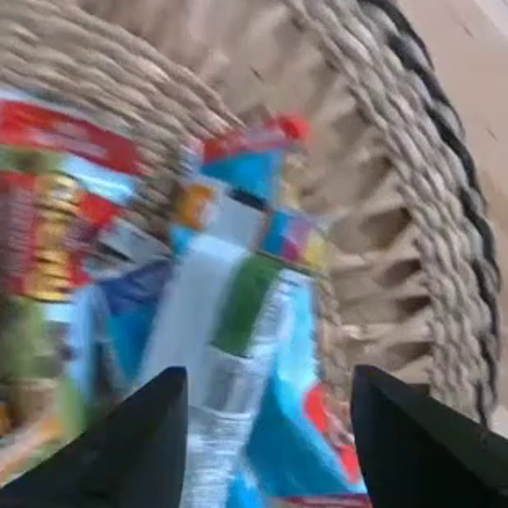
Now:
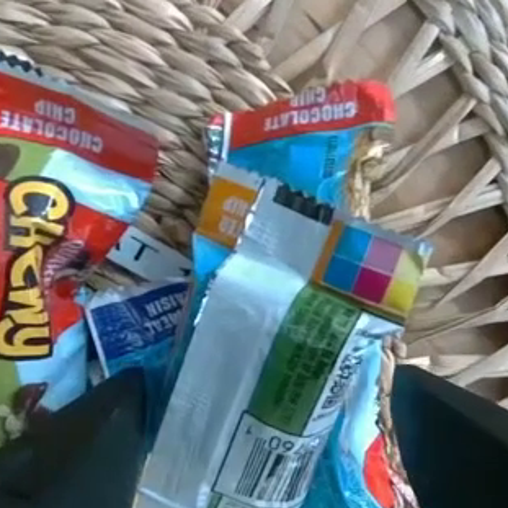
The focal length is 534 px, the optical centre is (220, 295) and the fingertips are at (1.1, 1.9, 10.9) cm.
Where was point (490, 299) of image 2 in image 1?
[401, 279]
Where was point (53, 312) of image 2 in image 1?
[71, 271]
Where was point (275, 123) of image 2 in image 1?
[231, 146]
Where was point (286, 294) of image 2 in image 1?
[234, 258]
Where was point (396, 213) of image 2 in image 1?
[326, 213]
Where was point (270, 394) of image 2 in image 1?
[225, 328]
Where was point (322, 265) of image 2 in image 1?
[260, 238]
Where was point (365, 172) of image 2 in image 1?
[287, 175]
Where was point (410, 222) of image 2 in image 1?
[335, 218]
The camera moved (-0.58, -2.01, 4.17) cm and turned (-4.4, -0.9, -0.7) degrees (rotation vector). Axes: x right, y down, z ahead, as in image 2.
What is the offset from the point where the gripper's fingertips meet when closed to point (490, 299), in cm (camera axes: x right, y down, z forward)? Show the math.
Same point in image 1: (401, 279)
Lens distortion: small
Corrected for the turn = (401, 279) rotated by (4.4, 0.9, 0.7) degrees = (412, 240)
Parallax in x = 412 - 490 = -78 px
Pixels from centre = 412 - 220 = 192 px
Depth = (focal length × move right - pixels from centre × move ahead) / parallax = (534 × (-0.58) - 192 × 4.17) / (-78) = (-309.72 - 800.64) / (-78) = -1110.36 / (-78) = 14.2 cm
Right of the camera = (x - centre x) × depth / focal length = (490 - 220) × 14.2 / 534 = 7.2 cm
Down from the camera = (y - centre y) × depth / focal length = (299 - 295) × 14.2 / 534 = 0.1 cm
From the fingertips = (right, down, depth) - fingertips = (7.2, 0.1, 14.2) - (1.1, 1.9, 10.9) = (6.1, -1.8, 3.3) cm
If I closed now, would that point be between the fingertips? no
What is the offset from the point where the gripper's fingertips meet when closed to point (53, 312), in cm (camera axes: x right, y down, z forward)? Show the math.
Same point in image 1: (71, 271)
Lens distortion: small
Corrected for the turn = (71, 271) rotated by (4.4, 0.9, 0.7) degrees = (80, 228)
Parallax in y = 228 - 312 = -84 px
Pixels from centre = 228 - 295 = -67 px
Depth = (focal length × move down - pixels from centre × move ahead) / parallax = (534 × (-2.01) - (-67) × 4.17) / (-84) = (-1073.34 - (-279.39)) / (-84) = -793.95 / (-84) = 9.5 cm
Right of the camera = (x - centre x) × depth / focal length = (53 - 220) × 9.5 / 534 = -3.0 cm
Down from the camera = (y - centre y) × depth / focal length = (312 - 295) × 9.5 / 534 = 0.3 cm
From the fingertips = (right, down, depth) - fingertips = (-3.0, 0.3, 9.5) - (1.1, 1.9, 10.9) = (-4.1, -1.6, -1.4) cm
If I closed now, would that point be between the fingertips? no
